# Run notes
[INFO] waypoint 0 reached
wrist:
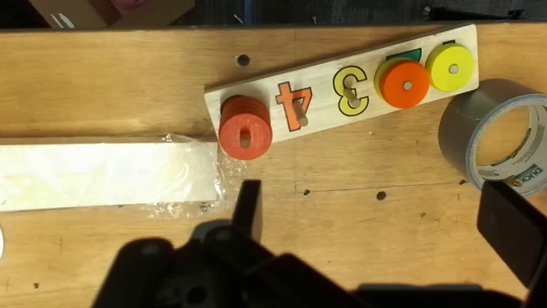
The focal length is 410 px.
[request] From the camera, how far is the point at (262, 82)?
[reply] 308mm
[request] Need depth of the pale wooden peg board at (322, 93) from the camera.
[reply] 314mm
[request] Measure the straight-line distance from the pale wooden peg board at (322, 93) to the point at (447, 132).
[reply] 115mm
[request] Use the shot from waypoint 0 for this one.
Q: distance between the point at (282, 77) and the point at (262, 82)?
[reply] 16mm
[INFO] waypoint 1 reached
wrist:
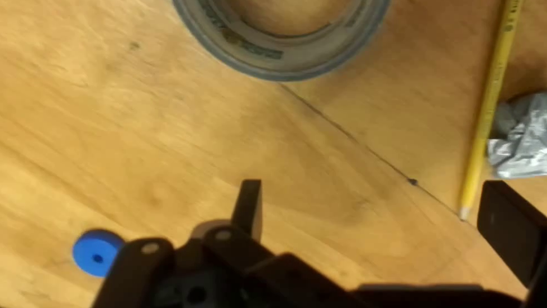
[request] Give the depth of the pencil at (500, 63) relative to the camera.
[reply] 205mm
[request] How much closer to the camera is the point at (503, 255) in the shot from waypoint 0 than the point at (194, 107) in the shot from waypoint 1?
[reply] 100mm
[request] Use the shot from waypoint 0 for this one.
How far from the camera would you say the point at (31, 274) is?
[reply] 381mm
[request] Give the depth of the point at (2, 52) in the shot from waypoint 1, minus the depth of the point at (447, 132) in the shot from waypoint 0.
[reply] -103mm
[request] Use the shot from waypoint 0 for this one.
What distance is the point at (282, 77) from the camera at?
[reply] 307mm
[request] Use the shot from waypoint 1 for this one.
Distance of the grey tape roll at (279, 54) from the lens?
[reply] 189mm
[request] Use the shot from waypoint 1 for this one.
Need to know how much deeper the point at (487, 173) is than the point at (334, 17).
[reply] 36mm
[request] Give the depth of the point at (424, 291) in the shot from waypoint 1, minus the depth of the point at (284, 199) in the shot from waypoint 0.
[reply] -273mm
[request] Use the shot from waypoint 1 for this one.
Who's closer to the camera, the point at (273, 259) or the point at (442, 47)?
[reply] The point at (273, 259)
